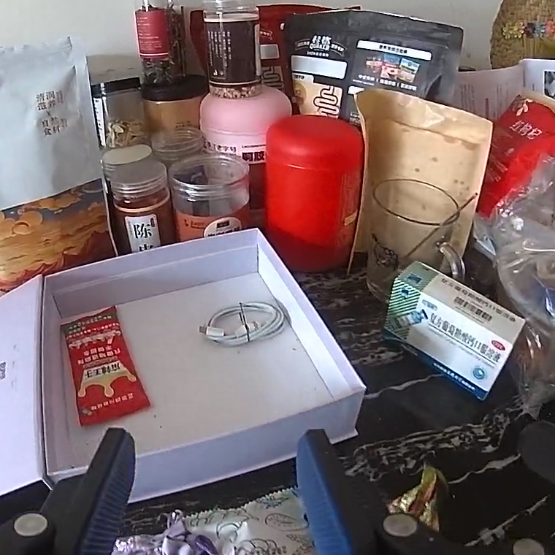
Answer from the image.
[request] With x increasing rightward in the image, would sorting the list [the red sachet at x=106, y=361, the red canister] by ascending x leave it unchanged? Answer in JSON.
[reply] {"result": "yes"}
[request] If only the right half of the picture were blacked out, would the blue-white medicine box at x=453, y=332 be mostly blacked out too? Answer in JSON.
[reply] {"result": "yes"}
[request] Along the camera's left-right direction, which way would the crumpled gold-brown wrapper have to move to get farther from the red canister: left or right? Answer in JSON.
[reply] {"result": "right"}
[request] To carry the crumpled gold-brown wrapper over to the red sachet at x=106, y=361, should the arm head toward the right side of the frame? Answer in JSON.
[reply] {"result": "no"}
